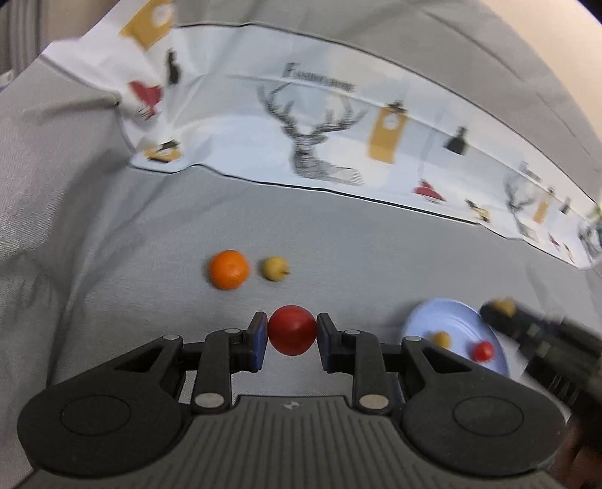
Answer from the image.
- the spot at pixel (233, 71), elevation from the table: 96 millimeters.
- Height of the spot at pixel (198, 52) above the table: 121 millimeters.
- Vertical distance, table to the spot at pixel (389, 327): 0 millimeters.
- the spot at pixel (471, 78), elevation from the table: 243 millimeters.
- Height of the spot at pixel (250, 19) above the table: 188 millimeters.
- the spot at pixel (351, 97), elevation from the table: 97 millimeters.
